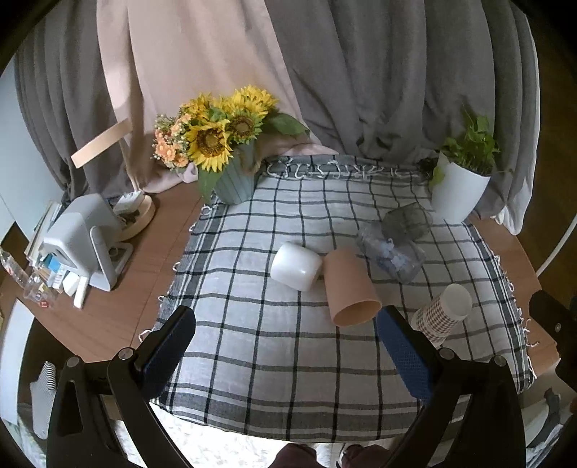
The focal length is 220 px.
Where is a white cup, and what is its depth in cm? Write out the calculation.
Pixel: (296, 265)
Edges: (274, 256), (318, 276)
Apparent span = √((318 − 274)² + (276 − 256)²) = 48 px
Real span ≈ 7.2 cm
Depth = focal length × real span / apparent span = 220 × 7.2 / 48 = 33.0 cm
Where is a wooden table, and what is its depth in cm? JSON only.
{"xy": [144, 252], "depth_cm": 46.0}
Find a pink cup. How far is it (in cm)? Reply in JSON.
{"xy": [349, 288], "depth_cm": 28.3}
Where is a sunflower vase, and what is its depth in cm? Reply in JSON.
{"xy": [231, 180], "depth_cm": 47.6}
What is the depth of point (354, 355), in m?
0.279
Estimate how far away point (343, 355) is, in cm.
28.0
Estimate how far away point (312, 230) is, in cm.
45.4
